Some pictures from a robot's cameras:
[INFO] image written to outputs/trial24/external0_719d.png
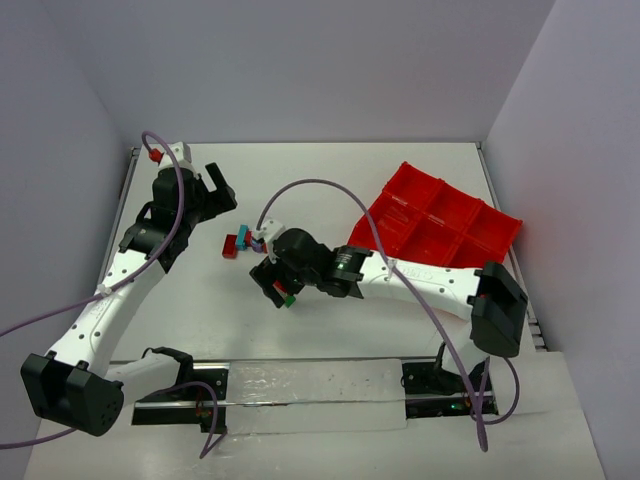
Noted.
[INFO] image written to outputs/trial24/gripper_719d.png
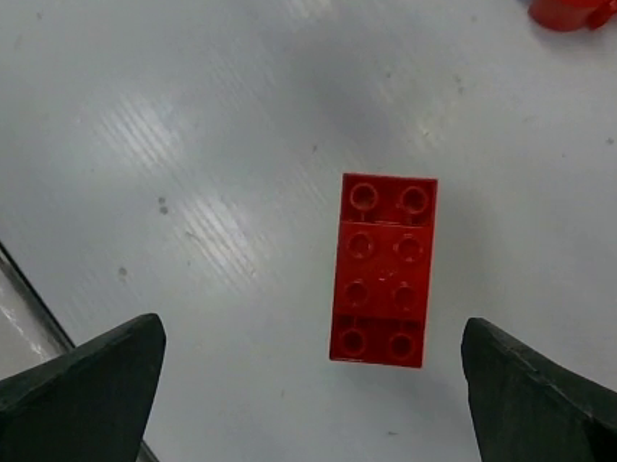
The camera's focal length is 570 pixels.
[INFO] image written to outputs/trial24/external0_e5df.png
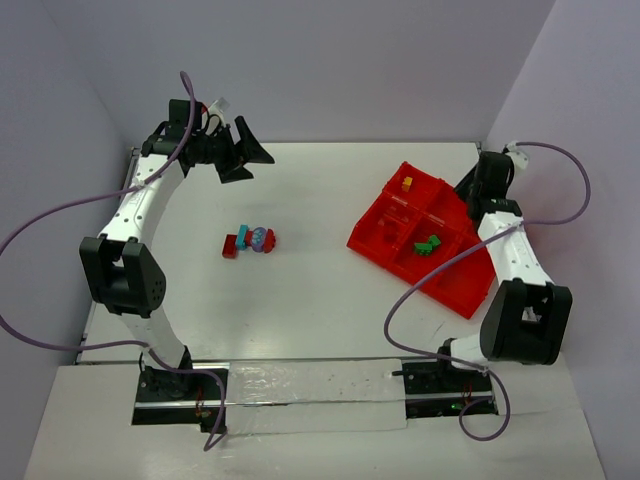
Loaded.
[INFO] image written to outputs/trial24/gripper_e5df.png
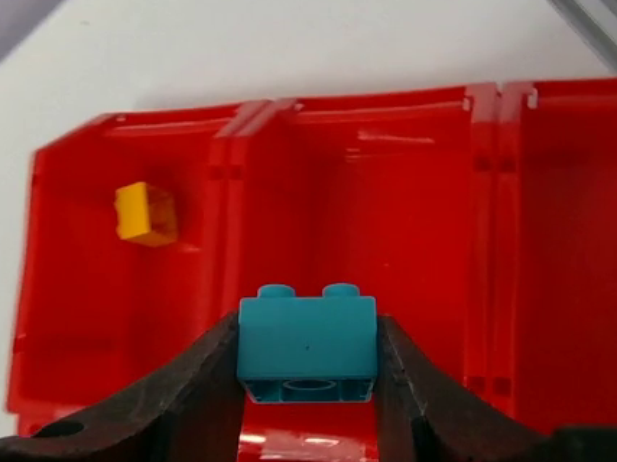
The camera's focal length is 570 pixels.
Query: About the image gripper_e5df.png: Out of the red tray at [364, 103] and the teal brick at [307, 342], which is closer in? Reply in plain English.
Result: Should be the teal brick.
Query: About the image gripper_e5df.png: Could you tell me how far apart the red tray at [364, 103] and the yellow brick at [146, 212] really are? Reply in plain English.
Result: That's roughly 6 in.
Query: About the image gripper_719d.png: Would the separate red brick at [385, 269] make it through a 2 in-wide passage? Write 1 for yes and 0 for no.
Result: 1
